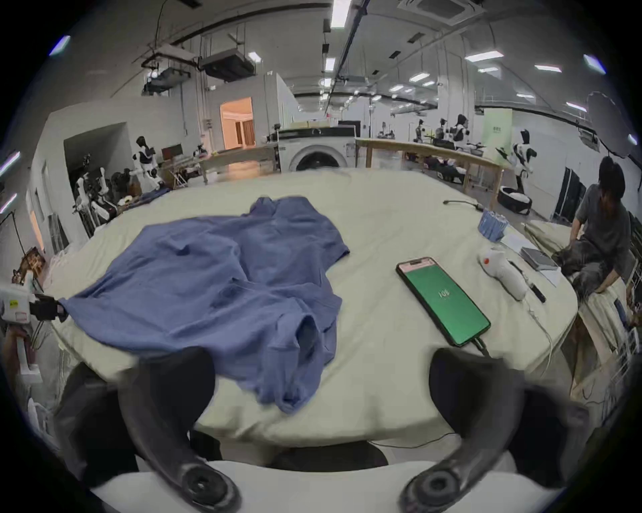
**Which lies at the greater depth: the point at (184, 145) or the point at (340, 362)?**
The point at (184, 145)

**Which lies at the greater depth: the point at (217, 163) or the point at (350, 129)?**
The point at (217, 163)

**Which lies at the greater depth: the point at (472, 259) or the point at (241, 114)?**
The point at (241, 114)

